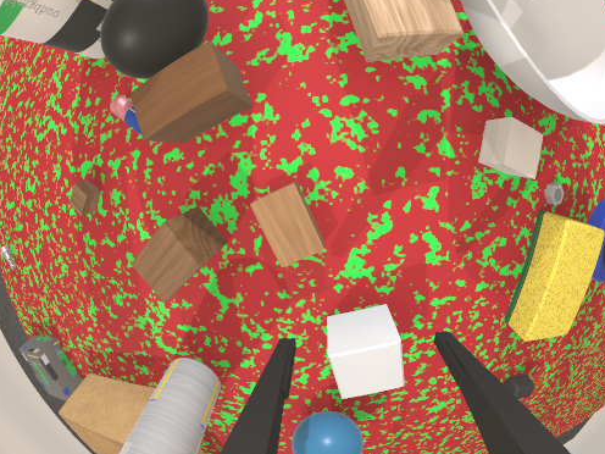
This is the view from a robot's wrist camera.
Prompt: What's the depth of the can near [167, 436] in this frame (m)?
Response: Close to 0.123 m.

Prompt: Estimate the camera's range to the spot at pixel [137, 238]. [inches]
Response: It's 7.1 in away.

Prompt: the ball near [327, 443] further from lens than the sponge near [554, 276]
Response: Yes

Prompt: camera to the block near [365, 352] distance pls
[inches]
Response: It's 5.4 in away.

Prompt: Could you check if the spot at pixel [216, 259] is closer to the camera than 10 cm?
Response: No

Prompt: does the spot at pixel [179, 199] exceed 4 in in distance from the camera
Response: Yes

